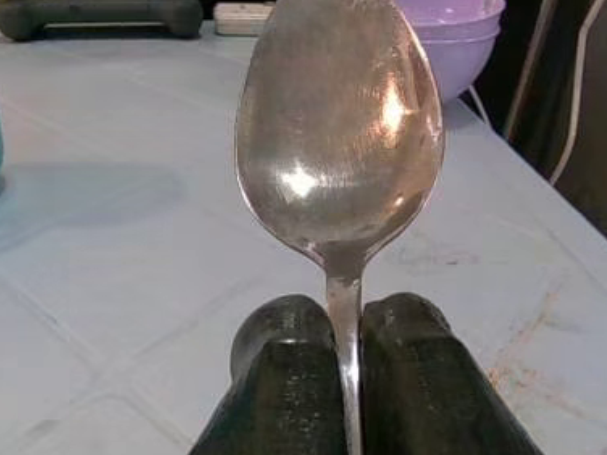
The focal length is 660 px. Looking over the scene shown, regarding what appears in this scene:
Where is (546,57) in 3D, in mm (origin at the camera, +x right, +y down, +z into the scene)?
(296, -206, 818)

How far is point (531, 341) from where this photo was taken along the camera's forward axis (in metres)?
0.259

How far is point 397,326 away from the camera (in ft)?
0.271

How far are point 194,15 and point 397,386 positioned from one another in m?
0.652

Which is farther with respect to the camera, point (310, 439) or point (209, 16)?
point (209, 16)

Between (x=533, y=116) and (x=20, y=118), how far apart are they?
0.640m

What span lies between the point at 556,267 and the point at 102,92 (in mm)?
361

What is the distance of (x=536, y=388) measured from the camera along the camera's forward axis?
0.233 m

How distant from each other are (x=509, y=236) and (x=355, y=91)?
24.1 cm

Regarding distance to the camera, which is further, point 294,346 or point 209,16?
point 209,16

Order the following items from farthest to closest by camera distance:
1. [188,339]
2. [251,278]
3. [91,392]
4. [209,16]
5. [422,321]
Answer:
[209,16], [251,278], [188,339], [91,392], [422,321]

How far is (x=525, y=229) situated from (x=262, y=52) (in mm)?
255

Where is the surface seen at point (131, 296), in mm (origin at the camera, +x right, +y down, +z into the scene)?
(-71, 28, 266)

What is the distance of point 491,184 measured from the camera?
39.7 centimetres

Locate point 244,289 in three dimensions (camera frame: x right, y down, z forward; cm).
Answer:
(-2.5, 2.7, 27.6)

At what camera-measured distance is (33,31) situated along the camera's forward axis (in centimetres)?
65.2

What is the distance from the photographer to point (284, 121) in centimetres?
12.2

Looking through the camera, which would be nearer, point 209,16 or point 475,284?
point 475,284

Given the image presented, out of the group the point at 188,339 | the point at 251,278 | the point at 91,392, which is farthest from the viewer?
the point at 251,278

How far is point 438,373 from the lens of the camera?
0.232 feet

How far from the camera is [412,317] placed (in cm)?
8.6

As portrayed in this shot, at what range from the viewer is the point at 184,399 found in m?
0.215

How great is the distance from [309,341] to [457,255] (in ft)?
0.817
